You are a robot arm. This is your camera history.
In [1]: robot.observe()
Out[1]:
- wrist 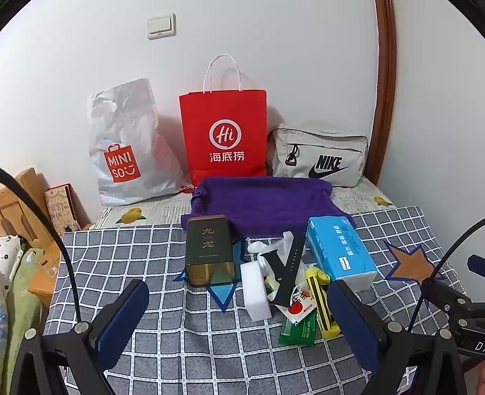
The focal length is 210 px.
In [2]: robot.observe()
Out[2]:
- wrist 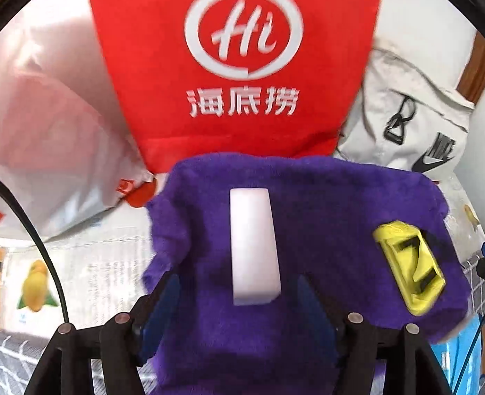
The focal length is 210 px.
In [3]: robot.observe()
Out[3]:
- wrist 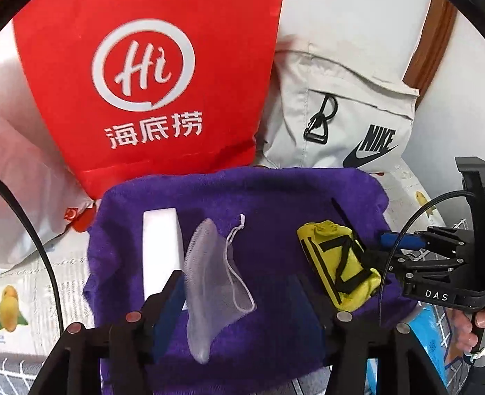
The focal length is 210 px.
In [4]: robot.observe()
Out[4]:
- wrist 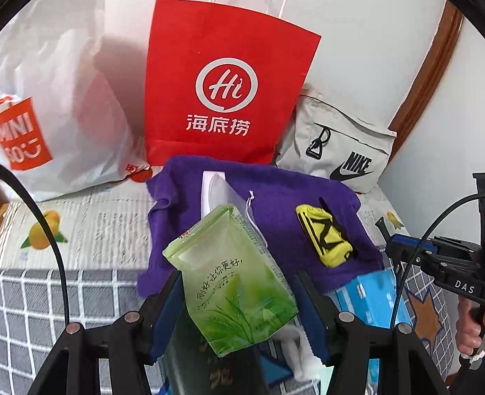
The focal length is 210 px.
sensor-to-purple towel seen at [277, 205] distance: 351 mm
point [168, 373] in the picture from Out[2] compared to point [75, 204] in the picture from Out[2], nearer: point [168, 373] in the picture from Out[2]
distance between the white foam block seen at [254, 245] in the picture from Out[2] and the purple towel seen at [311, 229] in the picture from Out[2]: 89 mm
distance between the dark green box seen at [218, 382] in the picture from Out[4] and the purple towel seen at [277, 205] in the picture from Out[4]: 277 mm
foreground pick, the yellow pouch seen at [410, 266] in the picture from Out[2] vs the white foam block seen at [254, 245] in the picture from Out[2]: the white foam block
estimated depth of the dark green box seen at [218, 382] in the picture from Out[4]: 116 mm
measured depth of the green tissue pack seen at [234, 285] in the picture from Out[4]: 101 mm
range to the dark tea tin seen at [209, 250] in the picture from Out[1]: 329 mm
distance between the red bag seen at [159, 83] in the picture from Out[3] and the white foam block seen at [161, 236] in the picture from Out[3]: 127 mm
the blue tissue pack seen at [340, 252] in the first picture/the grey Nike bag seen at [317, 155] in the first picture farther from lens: the grey Nike bag
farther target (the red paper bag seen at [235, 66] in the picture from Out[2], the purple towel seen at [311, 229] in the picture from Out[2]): the purple towel
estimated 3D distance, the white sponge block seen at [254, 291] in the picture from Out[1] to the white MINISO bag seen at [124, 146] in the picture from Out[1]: 428 mm
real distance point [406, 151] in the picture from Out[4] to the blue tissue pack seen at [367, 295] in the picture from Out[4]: 612 mm
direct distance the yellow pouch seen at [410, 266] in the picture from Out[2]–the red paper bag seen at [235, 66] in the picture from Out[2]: 244 mm
